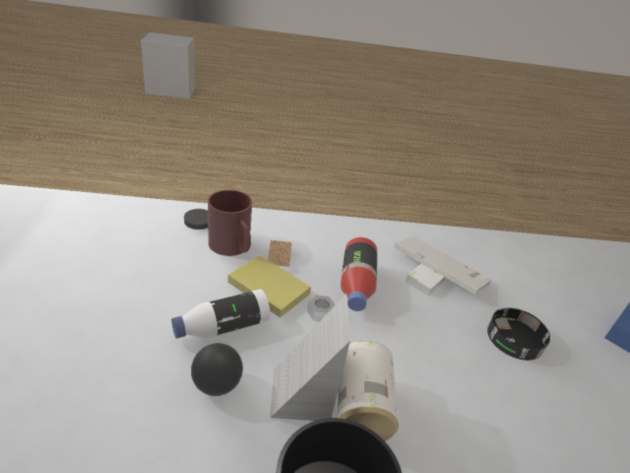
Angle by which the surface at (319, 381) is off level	90°
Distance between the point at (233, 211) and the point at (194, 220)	8 centimetres
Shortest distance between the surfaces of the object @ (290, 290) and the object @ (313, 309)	2 centimetres
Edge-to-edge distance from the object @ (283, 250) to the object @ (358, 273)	10 centimetres
